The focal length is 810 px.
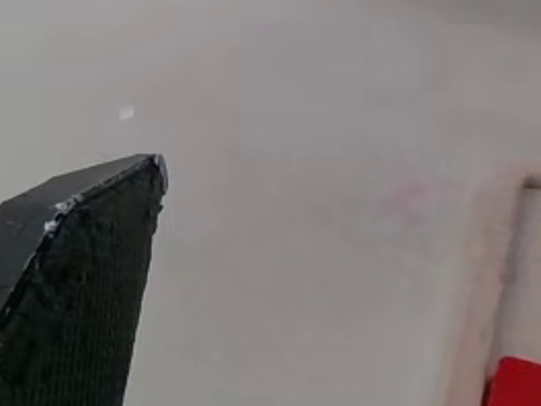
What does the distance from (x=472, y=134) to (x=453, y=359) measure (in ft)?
0.262

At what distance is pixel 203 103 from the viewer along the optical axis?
268 mm

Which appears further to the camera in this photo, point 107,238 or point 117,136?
point 117,136

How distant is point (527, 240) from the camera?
22.5 cm

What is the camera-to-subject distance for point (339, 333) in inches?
8.50

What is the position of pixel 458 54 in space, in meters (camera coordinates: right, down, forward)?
(0.065, -0.052, 0.275)

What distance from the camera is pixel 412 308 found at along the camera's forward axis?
218mm

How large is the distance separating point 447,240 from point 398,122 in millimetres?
48

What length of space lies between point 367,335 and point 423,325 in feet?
0.049

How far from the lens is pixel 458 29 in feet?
0.924

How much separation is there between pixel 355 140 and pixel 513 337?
0.264 ft

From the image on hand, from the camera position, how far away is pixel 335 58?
0.277 meters

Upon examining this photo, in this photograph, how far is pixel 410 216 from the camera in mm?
236

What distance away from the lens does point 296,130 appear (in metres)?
0.259

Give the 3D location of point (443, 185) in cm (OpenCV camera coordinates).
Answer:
(5.2, -0.5, 24.2)

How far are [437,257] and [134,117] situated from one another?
0.107m

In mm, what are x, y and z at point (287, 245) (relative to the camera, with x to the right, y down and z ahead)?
(5, 12, 234)

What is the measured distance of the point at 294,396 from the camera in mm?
206

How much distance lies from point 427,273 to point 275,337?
45mm
